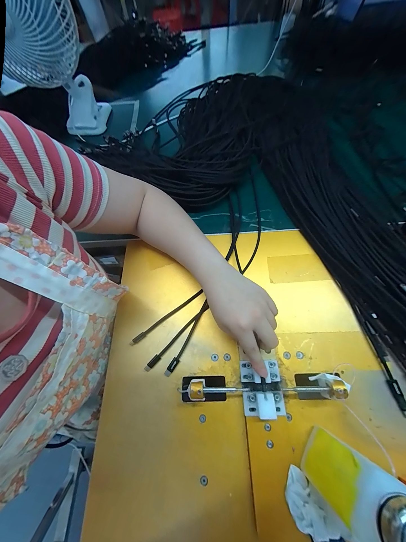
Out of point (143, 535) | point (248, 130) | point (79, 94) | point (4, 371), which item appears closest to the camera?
point (4, 371)

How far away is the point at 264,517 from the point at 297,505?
0.04 metres

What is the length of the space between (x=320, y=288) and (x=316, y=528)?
0.27 metres

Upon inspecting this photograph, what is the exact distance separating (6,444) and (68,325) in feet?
0.34

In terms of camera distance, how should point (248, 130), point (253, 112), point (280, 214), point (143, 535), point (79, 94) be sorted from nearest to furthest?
point (143, 535), point (280, 214), point (248, 130), point (79, 94), point (253, 112)

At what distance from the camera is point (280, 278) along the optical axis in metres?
0.33

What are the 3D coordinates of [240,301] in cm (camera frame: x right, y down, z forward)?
(4.6, 3.7, 23.4)

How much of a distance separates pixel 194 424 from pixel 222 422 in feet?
0.12

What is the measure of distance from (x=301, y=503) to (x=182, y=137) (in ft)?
2.25

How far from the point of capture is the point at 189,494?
0.736 feet

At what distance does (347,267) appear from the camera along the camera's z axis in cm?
30.9

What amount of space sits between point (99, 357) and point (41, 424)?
98mm

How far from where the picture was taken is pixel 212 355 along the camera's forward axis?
284 millimetres

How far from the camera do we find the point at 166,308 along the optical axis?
314 millimetres

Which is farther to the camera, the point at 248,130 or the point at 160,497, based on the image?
the point at 248,130

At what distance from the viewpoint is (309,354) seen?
276 mm

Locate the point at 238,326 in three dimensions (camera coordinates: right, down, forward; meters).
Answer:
(0.041, 0.065, 0.225)

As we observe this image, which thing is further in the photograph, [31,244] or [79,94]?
[79,94]

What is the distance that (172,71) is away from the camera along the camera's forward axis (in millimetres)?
723

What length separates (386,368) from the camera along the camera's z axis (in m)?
0.26

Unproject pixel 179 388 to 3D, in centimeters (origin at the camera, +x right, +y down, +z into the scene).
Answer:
(-3.3, 16.3, 26.8)

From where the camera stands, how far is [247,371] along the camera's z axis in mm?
259

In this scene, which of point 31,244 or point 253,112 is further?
point 253,112
